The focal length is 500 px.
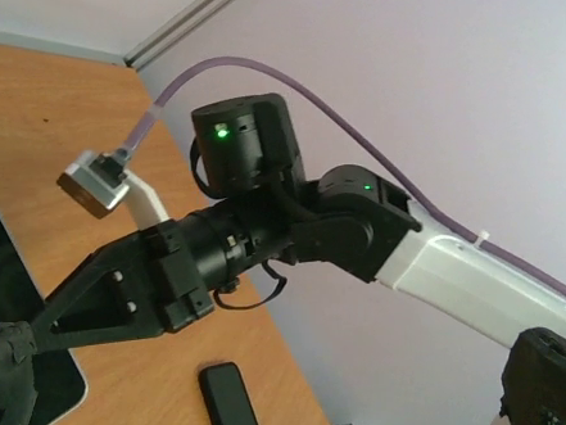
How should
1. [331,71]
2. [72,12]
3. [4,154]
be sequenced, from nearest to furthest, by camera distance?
[4,154] < [72,12] < [331,71]

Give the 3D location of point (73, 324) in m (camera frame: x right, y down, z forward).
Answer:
(-0.130, 0.069, 0.311)

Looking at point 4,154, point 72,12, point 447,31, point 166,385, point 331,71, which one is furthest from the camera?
point 331,71

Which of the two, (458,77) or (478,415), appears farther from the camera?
(478,415)

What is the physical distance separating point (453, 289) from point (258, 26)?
578mm

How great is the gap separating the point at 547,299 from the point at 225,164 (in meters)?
0.250

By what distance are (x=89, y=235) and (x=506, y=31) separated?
2.026 feet

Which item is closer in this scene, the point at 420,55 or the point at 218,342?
the point at 218,342

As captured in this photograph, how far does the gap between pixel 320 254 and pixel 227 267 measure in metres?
0.065

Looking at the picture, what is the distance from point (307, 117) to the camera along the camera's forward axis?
796 millimetres

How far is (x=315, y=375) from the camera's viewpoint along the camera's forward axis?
2.860 ft

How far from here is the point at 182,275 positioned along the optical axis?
31.2 cm

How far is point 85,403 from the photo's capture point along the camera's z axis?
0.444 m

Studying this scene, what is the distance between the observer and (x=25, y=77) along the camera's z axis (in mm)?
573

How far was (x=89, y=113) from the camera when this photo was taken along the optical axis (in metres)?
0.649

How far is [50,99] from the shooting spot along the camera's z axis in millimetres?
594

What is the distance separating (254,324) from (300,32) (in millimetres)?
456

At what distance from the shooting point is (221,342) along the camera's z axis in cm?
66.9

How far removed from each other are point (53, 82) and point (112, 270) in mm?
405

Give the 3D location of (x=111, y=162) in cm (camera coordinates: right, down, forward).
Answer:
(-11.3, -3.3, 32.4)

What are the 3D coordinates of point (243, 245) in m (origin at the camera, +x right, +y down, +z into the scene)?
(-0.029, 0.023, 0.360)

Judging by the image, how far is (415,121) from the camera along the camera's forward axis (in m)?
0.755

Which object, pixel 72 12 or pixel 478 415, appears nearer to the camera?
pixel 72 12
